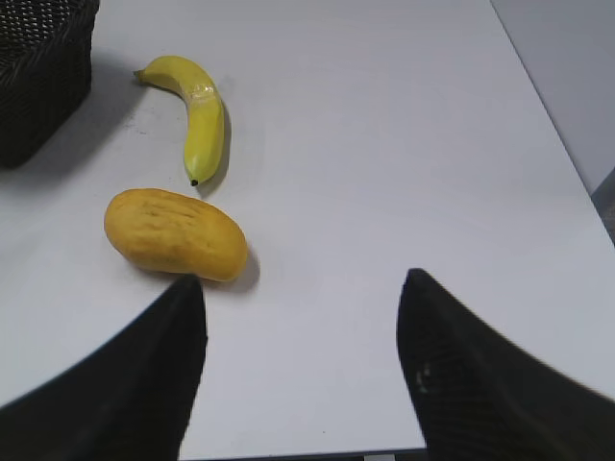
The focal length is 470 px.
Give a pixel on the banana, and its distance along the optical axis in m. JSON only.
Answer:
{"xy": [197, 115], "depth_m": 0.426}

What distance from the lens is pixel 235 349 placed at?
1.082 feet

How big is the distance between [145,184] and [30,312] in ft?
0.44

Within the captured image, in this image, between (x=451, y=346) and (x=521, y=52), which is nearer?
(x=451, y=346)

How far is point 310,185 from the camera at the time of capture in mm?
418

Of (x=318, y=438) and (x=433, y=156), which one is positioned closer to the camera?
(x=318, y=438)

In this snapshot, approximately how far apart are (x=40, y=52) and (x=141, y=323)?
0.36m

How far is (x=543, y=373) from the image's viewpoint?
0.08 m

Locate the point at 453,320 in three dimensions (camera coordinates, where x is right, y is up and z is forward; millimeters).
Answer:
(28, -21, 93)

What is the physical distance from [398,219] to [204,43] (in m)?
0.31

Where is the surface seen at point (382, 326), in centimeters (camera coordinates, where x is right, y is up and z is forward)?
(5.3, -8.2, 34.1)

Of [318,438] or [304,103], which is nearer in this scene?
[318,438]

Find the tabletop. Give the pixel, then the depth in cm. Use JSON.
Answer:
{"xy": [384, 126], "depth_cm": 46.5}

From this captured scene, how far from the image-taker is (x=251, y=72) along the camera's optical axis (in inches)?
20.12

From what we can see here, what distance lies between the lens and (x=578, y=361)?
0.33 meters

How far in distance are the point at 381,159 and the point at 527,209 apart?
13.2cm

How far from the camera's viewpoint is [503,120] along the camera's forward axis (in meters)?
0.47

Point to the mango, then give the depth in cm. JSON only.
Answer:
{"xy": [175, 235], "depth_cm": 33.1}

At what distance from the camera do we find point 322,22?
56.8 centimetres

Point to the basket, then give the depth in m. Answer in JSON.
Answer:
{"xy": [43, 72], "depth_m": 0.386}

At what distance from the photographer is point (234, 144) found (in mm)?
447
